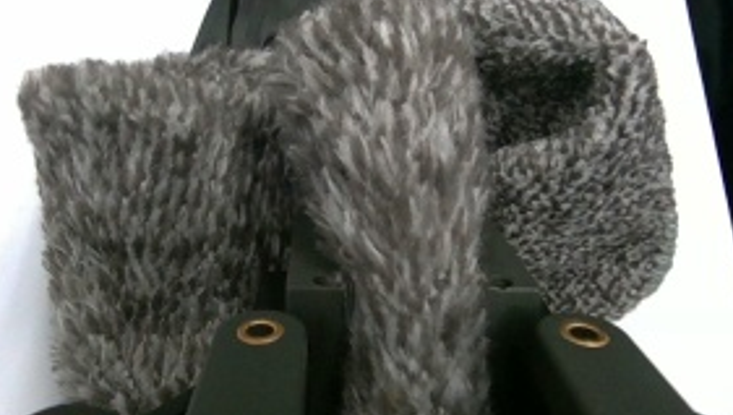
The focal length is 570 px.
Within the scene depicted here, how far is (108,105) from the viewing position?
86 millimetres

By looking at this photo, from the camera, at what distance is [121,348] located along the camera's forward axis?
9.4 centimetres

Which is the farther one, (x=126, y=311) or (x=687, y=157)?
(x=687, y=157)

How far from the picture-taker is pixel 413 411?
6.9cm

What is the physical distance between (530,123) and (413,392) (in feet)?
0.184

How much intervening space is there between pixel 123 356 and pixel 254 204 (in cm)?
3.4

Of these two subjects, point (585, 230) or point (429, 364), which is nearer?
point (429, 364)

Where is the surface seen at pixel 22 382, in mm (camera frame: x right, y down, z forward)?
(-81, 41, 128)

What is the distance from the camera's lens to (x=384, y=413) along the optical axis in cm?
7.0

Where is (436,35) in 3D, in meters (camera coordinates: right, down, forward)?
(0.010, -0.024, 0.079)

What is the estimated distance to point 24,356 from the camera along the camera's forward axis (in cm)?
13.0

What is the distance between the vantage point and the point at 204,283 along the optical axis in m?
0.096

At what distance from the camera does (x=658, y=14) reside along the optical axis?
0.200 meters

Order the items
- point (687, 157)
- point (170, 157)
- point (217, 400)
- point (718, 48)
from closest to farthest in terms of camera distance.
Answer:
point (217, 400)
point (170, 157)
point (687, 157)
point (718, 48)

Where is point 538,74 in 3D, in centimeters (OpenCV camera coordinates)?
(2.9, -2.3, 9.9)

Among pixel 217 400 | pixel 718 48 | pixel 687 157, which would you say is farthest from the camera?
pixel 718 48

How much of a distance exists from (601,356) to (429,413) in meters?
0.021

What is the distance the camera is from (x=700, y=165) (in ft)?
0.588

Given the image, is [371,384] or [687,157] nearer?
[371,384]

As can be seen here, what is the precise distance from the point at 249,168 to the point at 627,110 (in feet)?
0.210

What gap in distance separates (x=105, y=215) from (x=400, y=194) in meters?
0.049

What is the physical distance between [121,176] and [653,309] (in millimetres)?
142

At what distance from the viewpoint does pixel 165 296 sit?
0.309 ft
